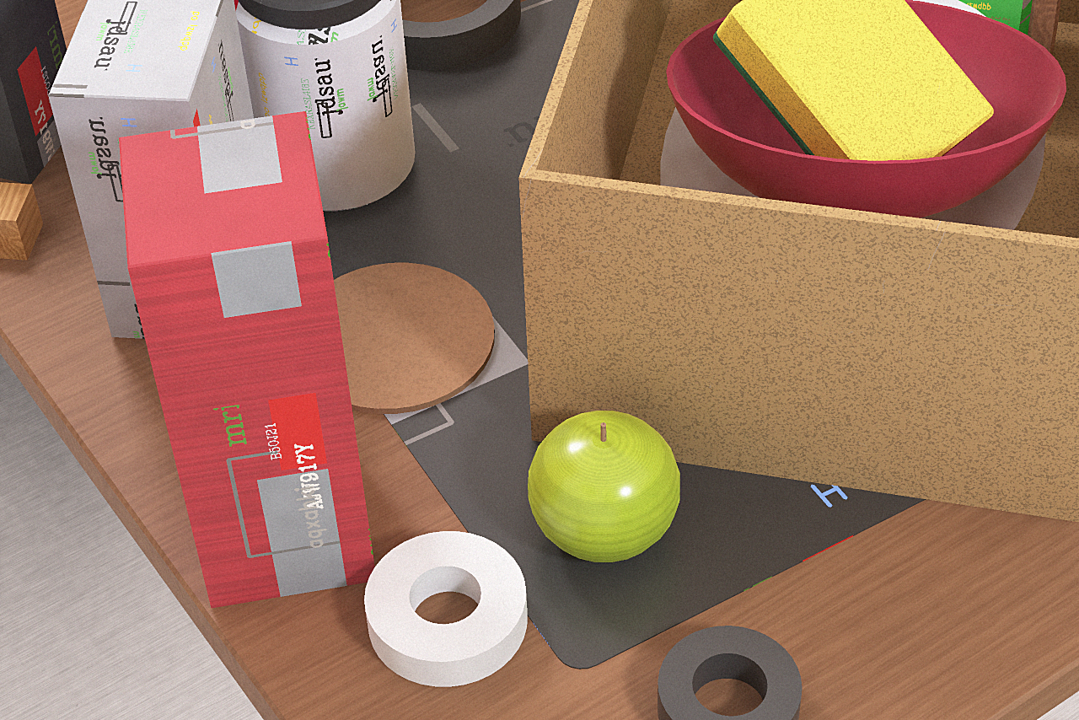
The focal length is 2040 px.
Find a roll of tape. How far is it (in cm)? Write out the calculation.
Position in the image: (455, 642)
Edges: (366, 620), (526, 597)
Span in pixels = sqrt((526 - 366)^2 + (620 - 597)^2) = 162 px
Real span ≈ 7.1 cm
Distance from the camera = focal length * real span / span in pixels = 2040 * 7.1 / 162 = 89.4 cm
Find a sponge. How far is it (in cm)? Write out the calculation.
Position in the image: (853, 77)
Edges: (783, 126), (917, 16)
Span in pixels = sqrt((917 - 783)^2 + (126 - 16)^2) = 173 px
Real span ≈ 8.1 cm
Distance from the camera = focal length * real span / span in pixels = 2040 * 8.1 / 173 = 95.5 cm
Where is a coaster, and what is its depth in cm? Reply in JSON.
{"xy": [410, 335], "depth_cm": 103.6}
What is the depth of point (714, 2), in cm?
122.1
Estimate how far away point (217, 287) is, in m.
0.787
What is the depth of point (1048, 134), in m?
1.130
